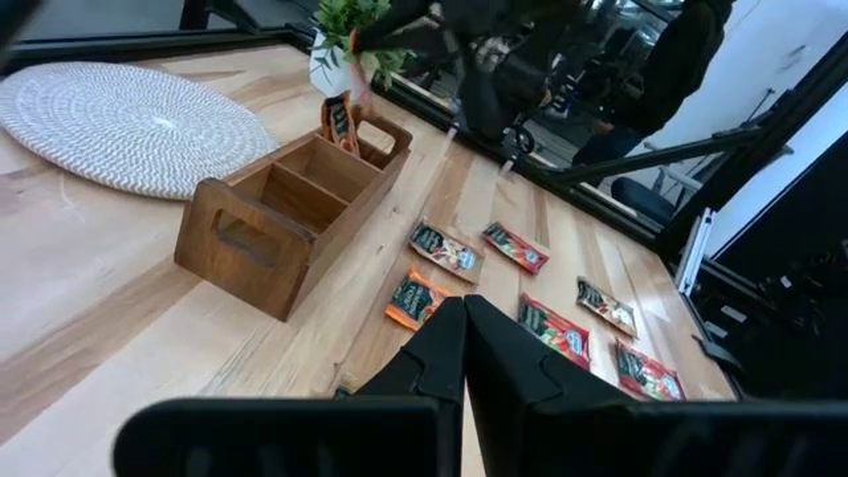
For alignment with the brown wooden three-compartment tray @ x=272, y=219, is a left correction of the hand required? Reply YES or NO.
YES
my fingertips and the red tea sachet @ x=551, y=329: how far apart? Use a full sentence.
The distance from the fingertips to the red tea sachet @ x=551, y=329 is 30.9 cm.
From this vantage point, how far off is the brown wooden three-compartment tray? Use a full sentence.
The z-distance from the camera to the brown wooden three-compartment tray is 23.5 cm.
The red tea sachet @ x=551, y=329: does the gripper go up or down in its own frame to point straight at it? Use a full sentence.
For pointing at the red tea sachet @ x=551, y=329, the required vertical shift in the tool frame is down.
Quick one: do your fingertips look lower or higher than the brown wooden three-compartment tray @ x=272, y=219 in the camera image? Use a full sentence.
In the camera image, the fingertips appear lower than the brown wooden three-compartment tray @ x=272, y=219.
